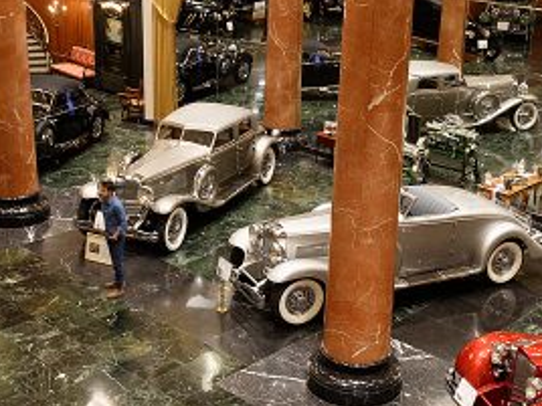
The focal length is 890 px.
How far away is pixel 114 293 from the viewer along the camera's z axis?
944 centimetres

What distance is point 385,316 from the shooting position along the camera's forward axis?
7294 millimetres

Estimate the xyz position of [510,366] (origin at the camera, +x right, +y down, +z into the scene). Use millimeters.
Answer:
(1834, 1254, 6681)

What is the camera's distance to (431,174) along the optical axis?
13.4 meters

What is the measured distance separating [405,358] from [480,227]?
193 centimetres

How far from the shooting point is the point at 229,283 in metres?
8.93

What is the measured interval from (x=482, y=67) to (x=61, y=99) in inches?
429

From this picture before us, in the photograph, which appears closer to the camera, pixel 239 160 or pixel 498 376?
pixel 498 376

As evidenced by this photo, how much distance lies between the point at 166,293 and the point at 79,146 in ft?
17.6

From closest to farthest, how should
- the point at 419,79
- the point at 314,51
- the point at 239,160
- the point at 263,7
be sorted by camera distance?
1. the point at 239,160
2. the point at 419,79
3. the point at 314,51
4. the point at 263,7

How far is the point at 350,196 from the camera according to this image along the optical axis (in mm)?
6884

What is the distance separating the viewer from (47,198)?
12155 millimetres

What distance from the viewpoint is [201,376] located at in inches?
311

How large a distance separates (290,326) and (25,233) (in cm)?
396

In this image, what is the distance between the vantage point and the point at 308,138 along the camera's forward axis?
15048 millimetres

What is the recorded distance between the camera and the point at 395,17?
6.49 metres

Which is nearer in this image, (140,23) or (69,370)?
(69,370)

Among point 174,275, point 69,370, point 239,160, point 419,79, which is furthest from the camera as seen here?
point 419,79

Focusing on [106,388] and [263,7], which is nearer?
[106,388]

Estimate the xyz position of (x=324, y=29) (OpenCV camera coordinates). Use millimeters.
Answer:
(1472, -4748, 24111)

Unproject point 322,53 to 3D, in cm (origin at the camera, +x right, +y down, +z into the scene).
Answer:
(105, -302, 1782)

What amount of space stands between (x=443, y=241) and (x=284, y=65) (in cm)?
565

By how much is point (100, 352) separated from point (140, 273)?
5.98 ft
